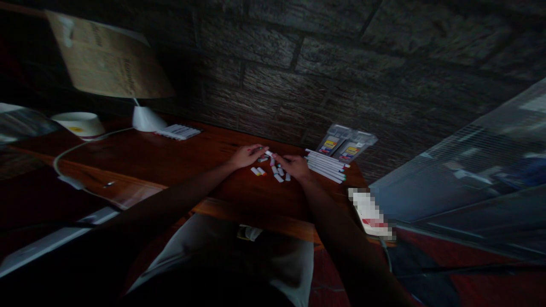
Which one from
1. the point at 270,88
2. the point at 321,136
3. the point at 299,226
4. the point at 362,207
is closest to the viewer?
the point at 299,226

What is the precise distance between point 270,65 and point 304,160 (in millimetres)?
406

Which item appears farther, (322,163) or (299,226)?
(322,163)

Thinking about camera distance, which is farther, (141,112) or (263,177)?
(141,112)

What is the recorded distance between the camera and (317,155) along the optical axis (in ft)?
1.74

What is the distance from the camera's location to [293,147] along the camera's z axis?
591mm

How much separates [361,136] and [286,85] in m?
0.34

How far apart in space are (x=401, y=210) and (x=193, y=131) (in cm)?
162.7

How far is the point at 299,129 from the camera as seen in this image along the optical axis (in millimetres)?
566

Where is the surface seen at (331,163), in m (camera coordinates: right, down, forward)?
(0.210, 0.043, 0.515)

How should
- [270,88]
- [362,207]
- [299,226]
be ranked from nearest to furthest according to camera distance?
[299,226] → [362,207] → [270,88]

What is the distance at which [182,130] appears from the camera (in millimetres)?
512

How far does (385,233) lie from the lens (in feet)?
0.99

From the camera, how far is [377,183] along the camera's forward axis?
4.509 feet

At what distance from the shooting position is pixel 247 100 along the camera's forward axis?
522 mm

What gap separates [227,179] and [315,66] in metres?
0.51

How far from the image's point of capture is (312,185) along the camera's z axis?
34.7 centimetres

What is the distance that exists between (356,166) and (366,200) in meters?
0.18

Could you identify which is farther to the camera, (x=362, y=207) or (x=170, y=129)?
(x=170, y=129)

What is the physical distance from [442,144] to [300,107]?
133.85 inches

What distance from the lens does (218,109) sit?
0.58m

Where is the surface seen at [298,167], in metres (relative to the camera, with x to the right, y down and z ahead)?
(0.062, 0.046, 0.374)

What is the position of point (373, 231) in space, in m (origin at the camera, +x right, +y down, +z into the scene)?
(0.220, 0.228, 0.306)
